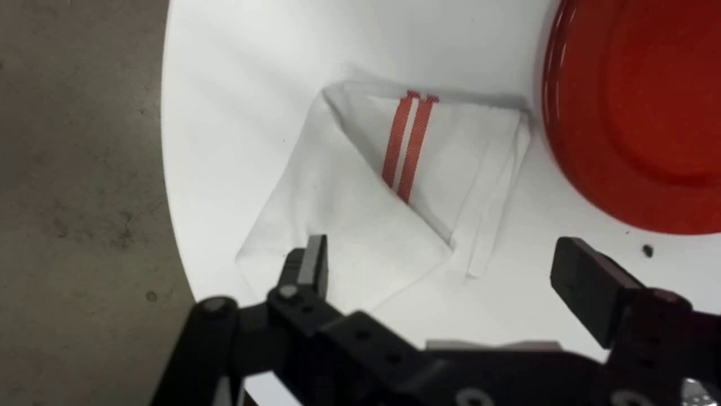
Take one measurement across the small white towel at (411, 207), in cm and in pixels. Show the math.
Actual size ≈ 17.1 cm
Endpoints: (280, 178), (497, 227)
Apparent size = √((497 − 280)² + (227 − 178)²) = 222 px
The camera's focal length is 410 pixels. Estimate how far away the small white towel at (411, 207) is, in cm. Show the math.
Depth = focal length × actual size / apparent size = 410 × 17.1 / 222 = 31.6 cm
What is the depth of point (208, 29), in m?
0.276
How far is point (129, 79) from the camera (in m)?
0.981
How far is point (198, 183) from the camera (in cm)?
31.8
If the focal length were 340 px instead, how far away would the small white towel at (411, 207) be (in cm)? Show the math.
Depth = focal length × actual size / apparent size = 340 × 17.1 / 222 = 26.2 cm
